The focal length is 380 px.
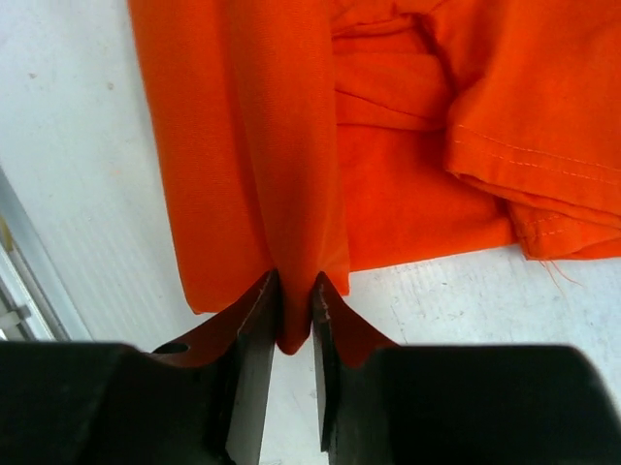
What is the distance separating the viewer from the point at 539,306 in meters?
0.20

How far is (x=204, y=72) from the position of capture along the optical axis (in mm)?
147

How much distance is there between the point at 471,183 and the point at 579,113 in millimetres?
56

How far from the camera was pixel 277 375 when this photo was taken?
0.680 ft

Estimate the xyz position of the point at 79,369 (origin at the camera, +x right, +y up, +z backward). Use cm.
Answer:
(-2.0, -1.1, -3.2)

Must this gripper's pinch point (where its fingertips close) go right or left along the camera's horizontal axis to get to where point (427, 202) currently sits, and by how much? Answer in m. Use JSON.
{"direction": "right", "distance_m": 0.063}

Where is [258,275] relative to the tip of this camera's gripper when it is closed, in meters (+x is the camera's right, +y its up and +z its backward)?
(-0.016, 0.000, -0.015)

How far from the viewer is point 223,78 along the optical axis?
14.7 centimetres

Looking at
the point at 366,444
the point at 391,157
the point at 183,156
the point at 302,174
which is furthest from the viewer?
the point at 391,157

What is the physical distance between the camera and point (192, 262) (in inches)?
6.65

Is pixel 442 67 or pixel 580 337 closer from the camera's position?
pixel 442 67

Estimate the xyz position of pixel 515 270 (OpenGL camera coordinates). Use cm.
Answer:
(10.6, -1.7, -19.5)

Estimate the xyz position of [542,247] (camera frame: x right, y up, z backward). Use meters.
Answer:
(0.105, -0.004, -0.171)

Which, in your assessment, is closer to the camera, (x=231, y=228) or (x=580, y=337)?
(x=231, y=228)

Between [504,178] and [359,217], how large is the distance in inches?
2.60

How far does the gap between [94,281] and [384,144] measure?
0.539 feet

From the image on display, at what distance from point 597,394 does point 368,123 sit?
15.9cm

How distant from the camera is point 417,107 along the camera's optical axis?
17.0 cm

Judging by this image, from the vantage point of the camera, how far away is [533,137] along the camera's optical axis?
163mm

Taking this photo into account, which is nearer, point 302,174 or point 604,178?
point 302,174

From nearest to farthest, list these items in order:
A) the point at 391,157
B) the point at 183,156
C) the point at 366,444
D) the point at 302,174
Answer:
1. the point at 366,444
2. the point at 302,174
3. the point at 183,156
4. the point at 391,157

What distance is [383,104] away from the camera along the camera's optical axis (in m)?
0.17

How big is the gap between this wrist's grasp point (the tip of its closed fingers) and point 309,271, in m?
0.01

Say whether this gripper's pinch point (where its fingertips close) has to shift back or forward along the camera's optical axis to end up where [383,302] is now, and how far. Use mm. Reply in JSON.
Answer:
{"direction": "forward", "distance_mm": 49}

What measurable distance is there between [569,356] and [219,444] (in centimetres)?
5.6

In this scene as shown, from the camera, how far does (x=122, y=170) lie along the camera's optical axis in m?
0.19

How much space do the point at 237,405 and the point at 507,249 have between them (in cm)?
17.1
